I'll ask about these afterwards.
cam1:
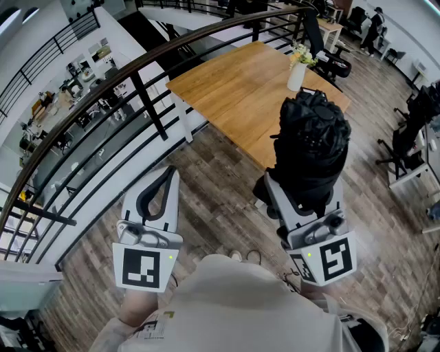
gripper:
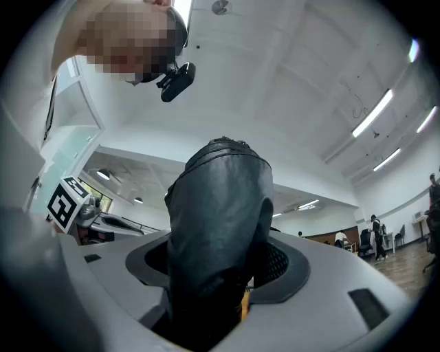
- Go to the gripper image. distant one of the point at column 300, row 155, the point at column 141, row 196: the point at column 141, row 196
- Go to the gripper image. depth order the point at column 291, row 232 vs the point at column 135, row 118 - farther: the point at column 291, row 232
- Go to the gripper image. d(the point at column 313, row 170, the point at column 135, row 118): 4.30 metres
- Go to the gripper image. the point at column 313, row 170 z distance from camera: 2.11 metres
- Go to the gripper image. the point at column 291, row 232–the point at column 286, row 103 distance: 7.09 metres
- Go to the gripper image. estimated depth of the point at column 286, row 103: 1.75 metres
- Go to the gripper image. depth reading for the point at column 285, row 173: 1.75 metres
